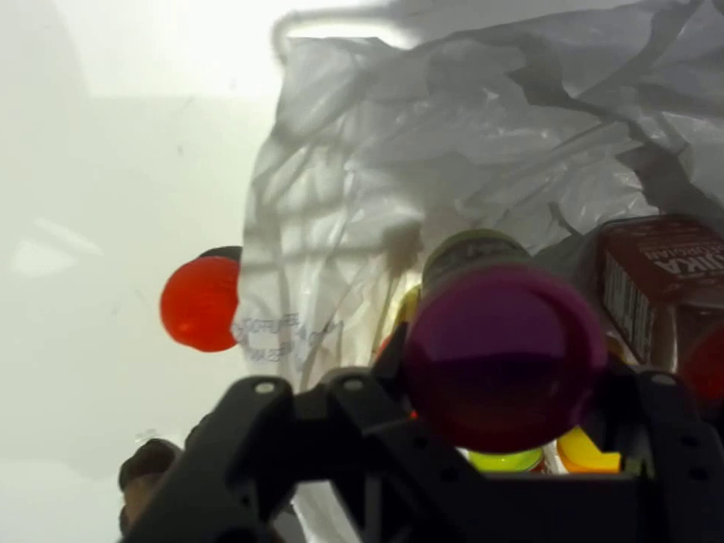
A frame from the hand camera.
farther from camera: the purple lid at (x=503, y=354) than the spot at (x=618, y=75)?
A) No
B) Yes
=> A) No
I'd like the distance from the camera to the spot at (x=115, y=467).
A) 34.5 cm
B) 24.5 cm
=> A) 34.5 cm
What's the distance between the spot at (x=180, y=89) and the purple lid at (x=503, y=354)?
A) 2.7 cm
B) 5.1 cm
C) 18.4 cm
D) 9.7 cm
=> C) 18.4 cm
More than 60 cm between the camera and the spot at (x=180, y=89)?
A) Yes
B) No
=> B) No
